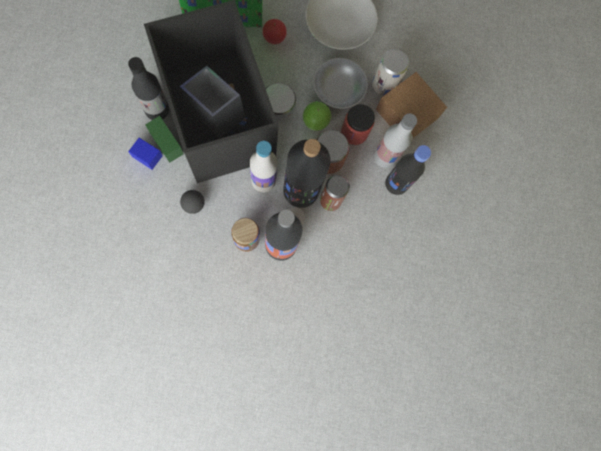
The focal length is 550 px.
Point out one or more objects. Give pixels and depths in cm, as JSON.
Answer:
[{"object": "bowl", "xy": [340, 83], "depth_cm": 139.0}, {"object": "ball", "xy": [192, 201], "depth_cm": 125.0}, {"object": "bottle", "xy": [148, 90], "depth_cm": 119.5}]

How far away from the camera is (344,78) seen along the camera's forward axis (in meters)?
1.393

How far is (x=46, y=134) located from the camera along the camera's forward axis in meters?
1.317

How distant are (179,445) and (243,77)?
879 millimetres

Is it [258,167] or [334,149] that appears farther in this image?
[334,149]

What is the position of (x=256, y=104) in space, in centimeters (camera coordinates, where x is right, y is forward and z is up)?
(-10.6, 131.5, 29.0)

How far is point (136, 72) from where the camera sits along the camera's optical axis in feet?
3.702

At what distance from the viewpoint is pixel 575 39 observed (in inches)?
57.68

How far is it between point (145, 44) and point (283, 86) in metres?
0.370

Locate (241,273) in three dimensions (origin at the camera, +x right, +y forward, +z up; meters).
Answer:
(-0.138, 1.281, -0.112)

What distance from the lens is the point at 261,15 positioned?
135.8cm

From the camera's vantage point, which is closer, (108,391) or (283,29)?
(108,391)

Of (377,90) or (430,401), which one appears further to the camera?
(377,90)

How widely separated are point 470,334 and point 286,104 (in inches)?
27.69

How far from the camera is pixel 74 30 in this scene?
137.5 centimetres

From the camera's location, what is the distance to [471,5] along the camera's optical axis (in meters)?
1.465

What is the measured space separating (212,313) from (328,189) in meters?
0.389

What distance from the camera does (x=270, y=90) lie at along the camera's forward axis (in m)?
1.340
